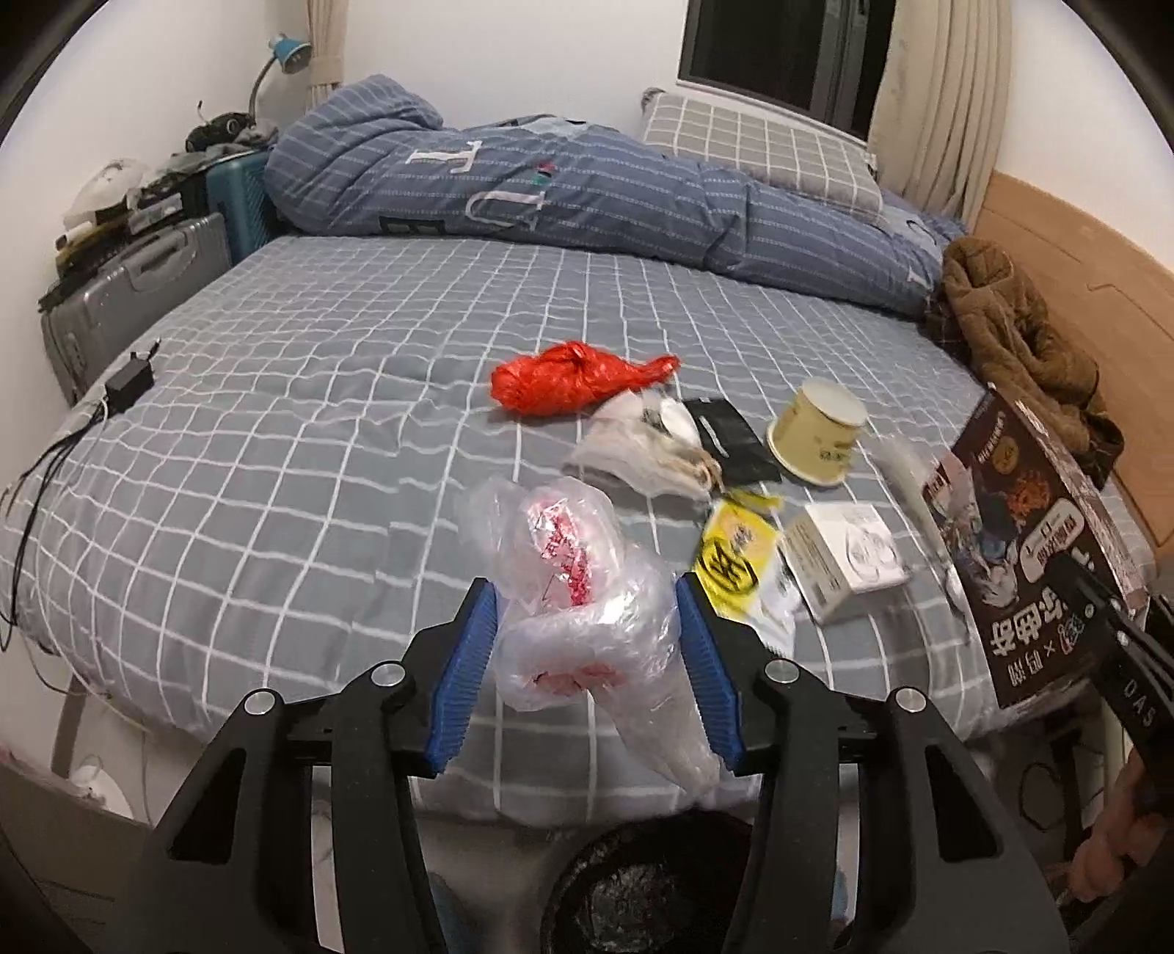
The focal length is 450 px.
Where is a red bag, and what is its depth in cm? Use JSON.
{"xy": [573, 379], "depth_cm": 35.4}
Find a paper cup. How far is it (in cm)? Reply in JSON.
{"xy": [819, 434], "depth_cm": 33.0}
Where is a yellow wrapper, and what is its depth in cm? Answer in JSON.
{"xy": [734, 558], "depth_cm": 26.0}
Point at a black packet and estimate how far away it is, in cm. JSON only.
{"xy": [727, 437], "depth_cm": 37.7}
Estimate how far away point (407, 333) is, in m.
0.462
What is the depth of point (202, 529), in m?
0.233
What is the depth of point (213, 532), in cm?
23.5
